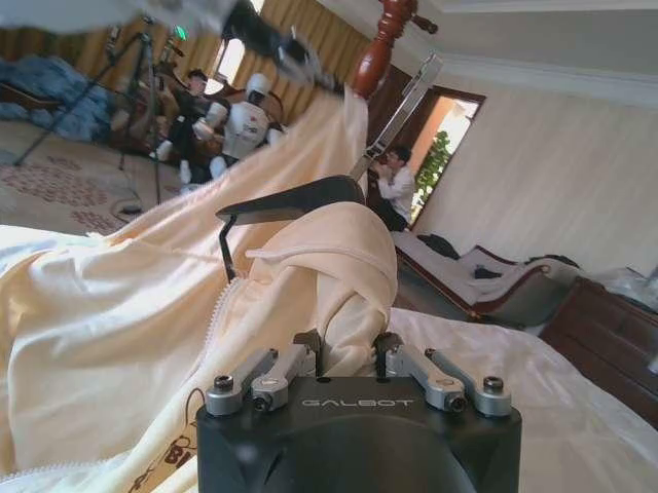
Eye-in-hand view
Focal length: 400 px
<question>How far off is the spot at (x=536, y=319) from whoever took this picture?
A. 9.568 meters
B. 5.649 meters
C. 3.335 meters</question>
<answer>C. 3.335 meters</answer>
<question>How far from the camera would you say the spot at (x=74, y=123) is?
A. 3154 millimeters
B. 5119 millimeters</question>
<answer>A. 3154 millimeters</answer>
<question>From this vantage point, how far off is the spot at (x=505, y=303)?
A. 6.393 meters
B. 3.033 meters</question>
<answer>B. 3.033 meters</answer>
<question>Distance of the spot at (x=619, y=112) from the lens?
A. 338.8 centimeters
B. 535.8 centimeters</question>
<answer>A. 338.8 centimeters</answer>
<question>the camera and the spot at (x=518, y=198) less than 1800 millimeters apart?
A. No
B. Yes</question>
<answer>A. No</answer>
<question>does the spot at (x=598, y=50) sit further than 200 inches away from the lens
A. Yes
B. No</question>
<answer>B. No</answer>
